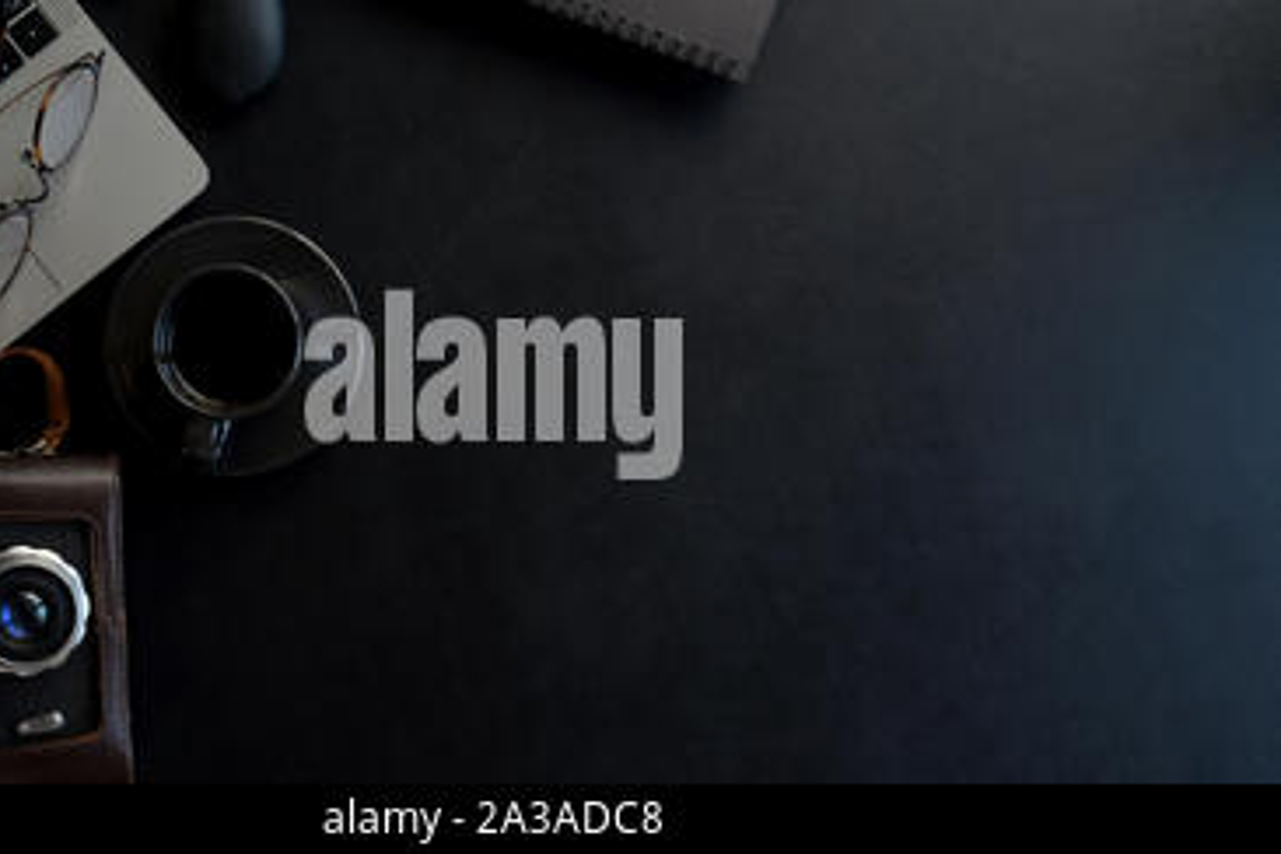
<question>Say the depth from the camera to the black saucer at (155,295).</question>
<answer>102.6 cm</answer>
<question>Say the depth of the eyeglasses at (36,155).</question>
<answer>100.8 cm</answer>
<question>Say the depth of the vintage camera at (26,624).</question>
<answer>97.1 cm</answer>
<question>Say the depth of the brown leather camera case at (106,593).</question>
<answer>98.4 cm</answer>
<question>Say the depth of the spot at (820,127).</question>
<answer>106.5 cm</answer>
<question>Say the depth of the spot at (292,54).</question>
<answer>104.2 cm</answer>
